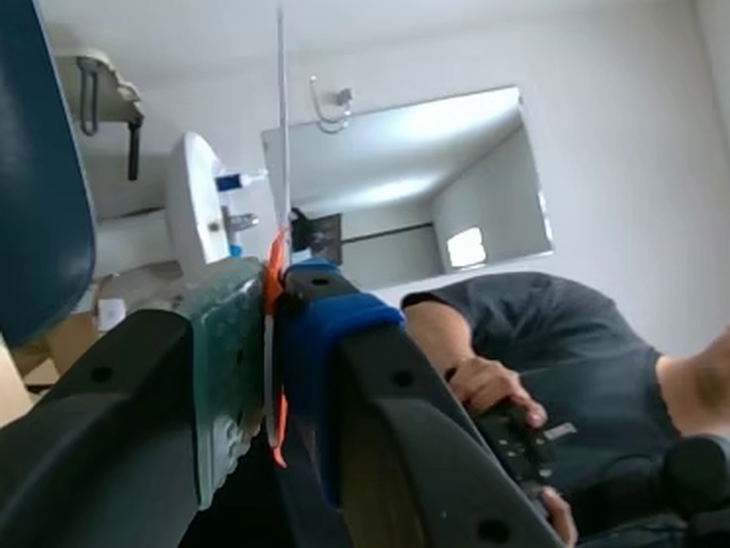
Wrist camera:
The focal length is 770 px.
Question: Quick one: depth of the person @ (631,394)?
a) 1.065 metres b) 0.563 metres c) 2.015 metres
Answer: a

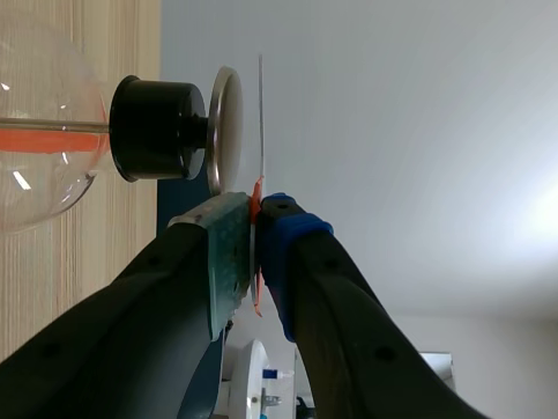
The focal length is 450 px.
Question: Quick one: depth of the spot at (127,61)?
a) 0.115 metres b) 0.229 metres c) 0.058 metres d) 0.456 metres
Answer: d

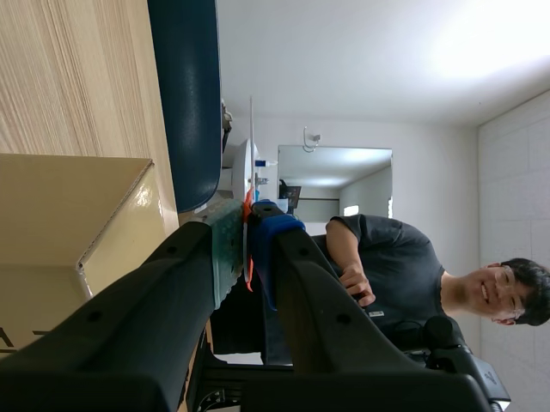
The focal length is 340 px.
Question: Quick one: depth of the spot at (519,334)?
a) 5.349 metres b) 3.401 metres c) 2.162 metres d) 1.374 metres
Answer: c

